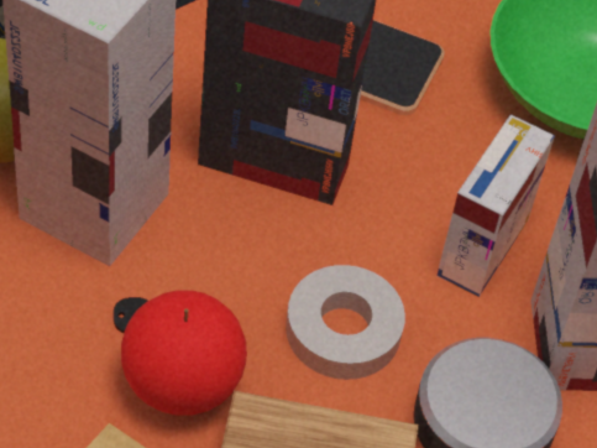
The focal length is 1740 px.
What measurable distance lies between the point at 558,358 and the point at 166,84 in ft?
0.93

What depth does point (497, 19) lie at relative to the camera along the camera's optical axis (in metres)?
1.19

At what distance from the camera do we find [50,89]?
0.99 meters

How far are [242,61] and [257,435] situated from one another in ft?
0.75

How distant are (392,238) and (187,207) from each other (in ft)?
0.44

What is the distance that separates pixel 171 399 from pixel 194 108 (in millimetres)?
256

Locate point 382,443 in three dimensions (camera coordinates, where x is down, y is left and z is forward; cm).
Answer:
(12.6, -4.8, 99.6)

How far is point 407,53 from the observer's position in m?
1.21

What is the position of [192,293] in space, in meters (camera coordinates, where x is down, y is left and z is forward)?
(0.041, 0.062, 1.011)

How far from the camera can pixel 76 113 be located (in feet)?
3.25

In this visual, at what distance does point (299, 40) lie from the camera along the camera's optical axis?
102.5 centimetres

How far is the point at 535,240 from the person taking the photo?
113.3 centimetres

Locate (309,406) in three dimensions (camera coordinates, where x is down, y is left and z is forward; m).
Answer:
(0.106, -0.006, 1.007)

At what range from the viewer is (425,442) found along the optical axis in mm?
1022

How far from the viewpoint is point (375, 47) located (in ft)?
3.98

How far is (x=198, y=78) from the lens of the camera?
119.3cm

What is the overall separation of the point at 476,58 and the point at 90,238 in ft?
1.05
